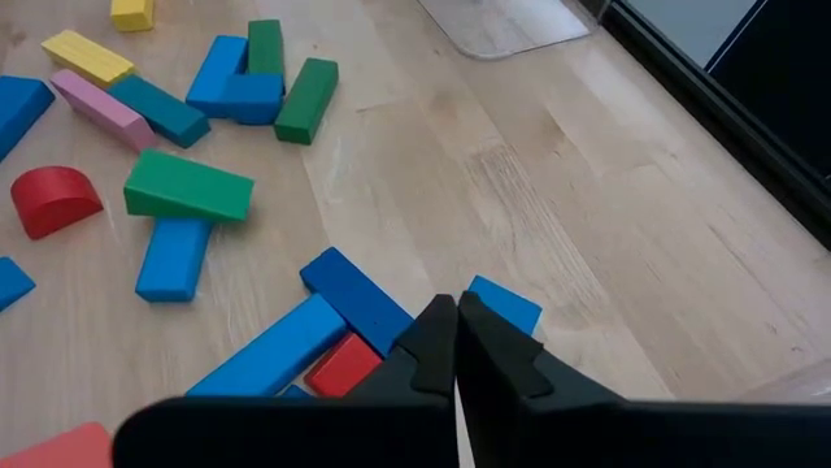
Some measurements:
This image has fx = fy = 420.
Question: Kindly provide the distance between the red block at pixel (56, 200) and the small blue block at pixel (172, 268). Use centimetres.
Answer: Approx. 8.0 cm.

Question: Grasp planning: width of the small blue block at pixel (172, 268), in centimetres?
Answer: Approx. 2.8 cm.

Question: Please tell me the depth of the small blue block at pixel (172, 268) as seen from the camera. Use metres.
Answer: Approx. 0.219 m.

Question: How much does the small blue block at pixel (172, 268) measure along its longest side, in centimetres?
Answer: Approx. 4.6 cm.

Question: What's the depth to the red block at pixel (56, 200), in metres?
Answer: Approx. 0.229 m.

